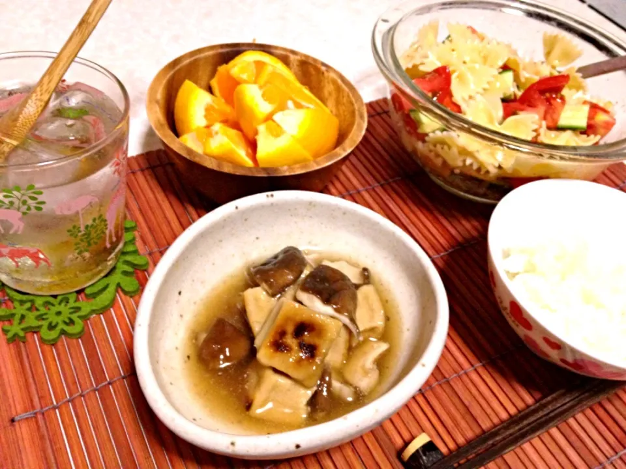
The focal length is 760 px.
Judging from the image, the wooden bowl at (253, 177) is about 12 centimeters long.
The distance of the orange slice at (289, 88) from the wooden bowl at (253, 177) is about 7 centimeters.
